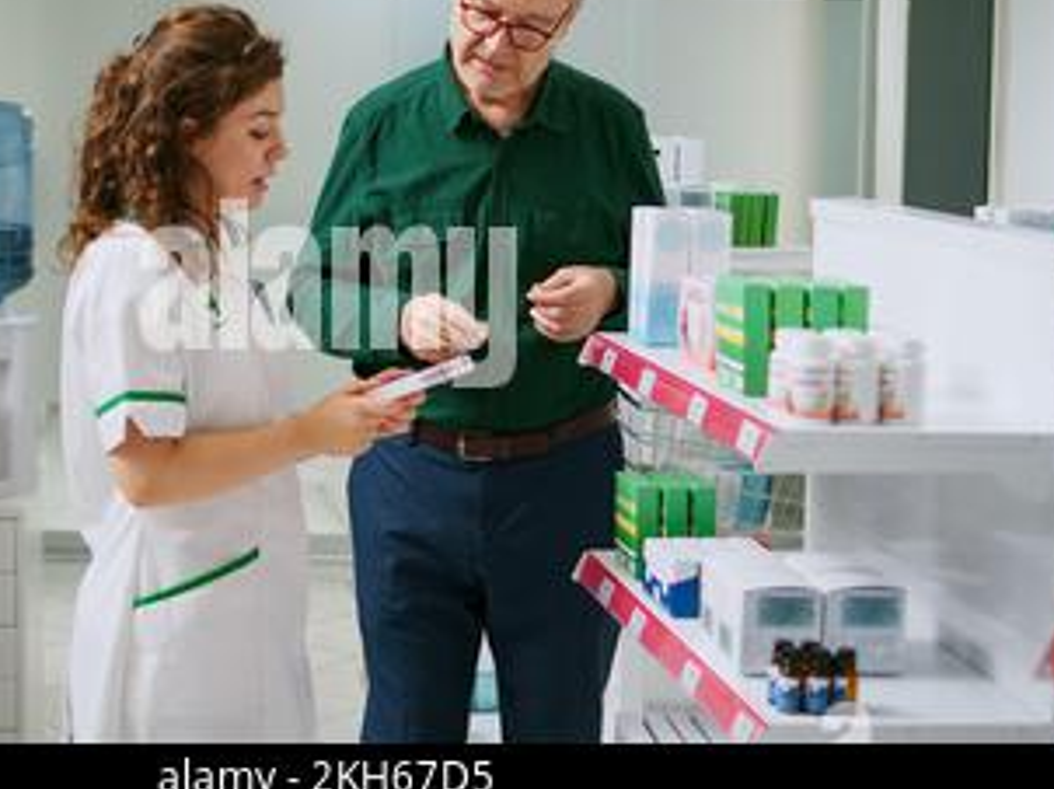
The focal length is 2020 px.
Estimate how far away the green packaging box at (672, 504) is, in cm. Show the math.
Endpoints: (673, 473), (676, 536)
Actual size ≈ 9.7 cm
Apparent size = sqrt((676 - 673)^2 + (536 - 473)^2) = 63 px
Distance from the camera = focal length * actual size / apparent size = 2020 * 9.7 / 63 = 311.0 cm
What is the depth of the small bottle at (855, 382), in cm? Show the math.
Endpoints: (854, 330), (857, 424)
Actual size ≈ 10.8 cm
Apparent size = sqrt((857 - 854)^2 + (424 - 330)^2) = 94 px
Distance from the camera = focal length * actual size / apparent size = 2020 * 10.8 / 94 = 232.1 cm
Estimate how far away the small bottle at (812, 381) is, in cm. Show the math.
Endpoints: (810, 330), (811, 421)
Actual size ≈ 10.4 cm
Apparent size = sqrt((811 - 810)^2 + (421 - 330)^2) = 91 px
Distance from the camera = focal length * actual size / apparent size = 2020 * 10.4 / 91 = 230.9 cm
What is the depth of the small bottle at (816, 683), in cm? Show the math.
Endpoints: (815, 641), (815, 715)
Actual size ≈ 8.8 cm
Apparent size = 715 - 641 = 74 px
Distance from the camera = focal length * actual size / apparent size = 2020 * 8.8 / 74 = 240.2 cm
